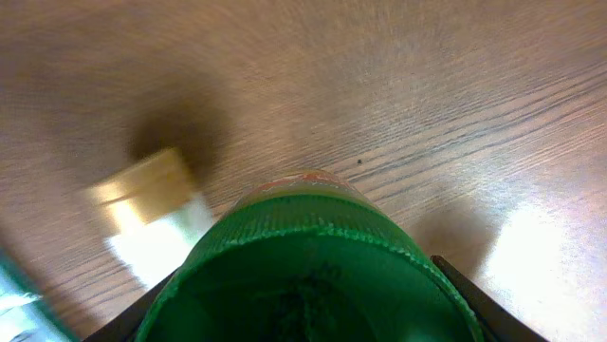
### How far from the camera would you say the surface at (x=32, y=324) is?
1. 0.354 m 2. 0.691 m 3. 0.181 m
3

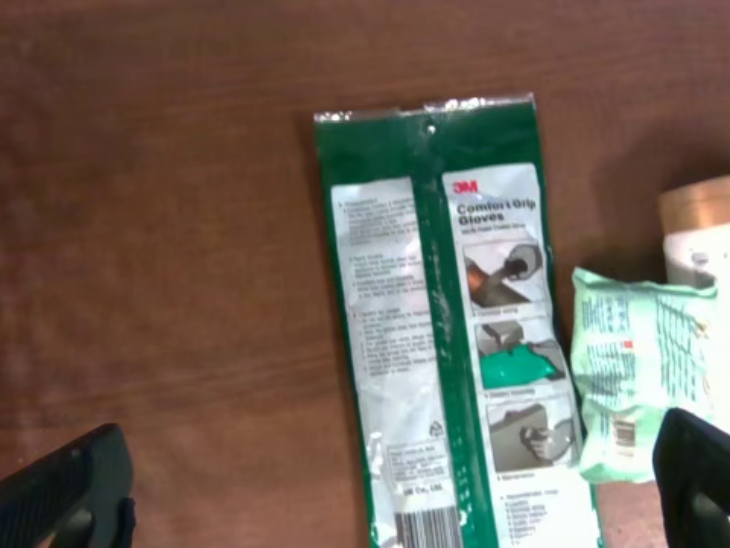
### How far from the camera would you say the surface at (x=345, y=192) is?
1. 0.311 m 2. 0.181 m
1

